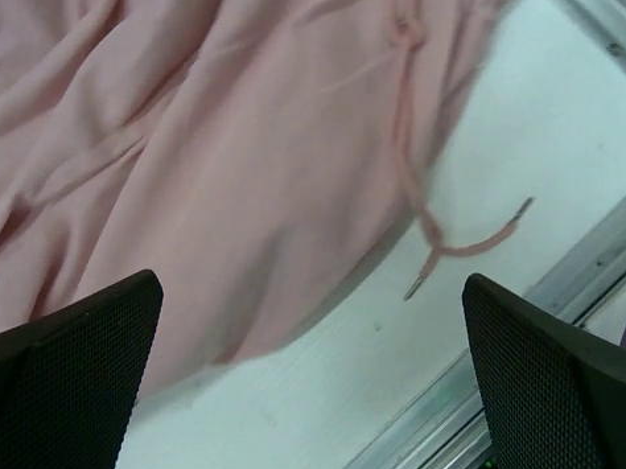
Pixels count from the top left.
> Looking at the image, is the drawstring situated on the gripper's left or right?
right
> Determine the axial distance between the fingertips and the drawstring. Give it in cm.
Roughly 20.4 cm.
> How far do I need to slide sideways to line up with the pink fabric located at (168, 89) (cm)?
8.9 cm to the left, more or less.
> From the camera, how far is the pink fabric located at (168, 89) (cm)?
It's roughly 29.7 cm from the lens.
